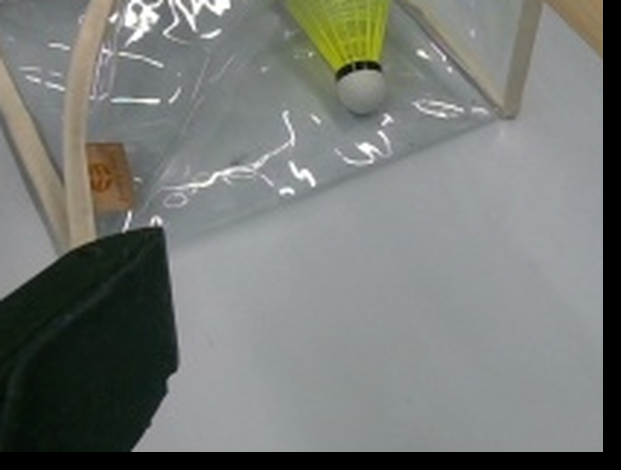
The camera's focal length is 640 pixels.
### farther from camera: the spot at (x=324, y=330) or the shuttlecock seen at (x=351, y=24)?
The shuttlecock seen at (x=351, y=24).

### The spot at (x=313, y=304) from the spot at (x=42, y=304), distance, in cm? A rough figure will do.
23 cm.

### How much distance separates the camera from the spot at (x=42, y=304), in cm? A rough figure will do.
7 cm.

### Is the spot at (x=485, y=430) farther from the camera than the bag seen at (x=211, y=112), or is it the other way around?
The bag seen at (x=211, y=112).

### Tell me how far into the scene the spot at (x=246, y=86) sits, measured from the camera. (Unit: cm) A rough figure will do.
37 cm.

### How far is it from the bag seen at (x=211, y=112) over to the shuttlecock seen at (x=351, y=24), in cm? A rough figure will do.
9 cm.

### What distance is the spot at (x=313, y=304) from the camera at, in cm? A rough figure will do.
30 cm.

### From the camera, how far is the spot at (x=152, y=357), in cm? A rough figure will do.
8 cm.

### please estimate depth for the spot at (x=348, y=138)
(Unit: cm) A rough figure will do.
35 cm.

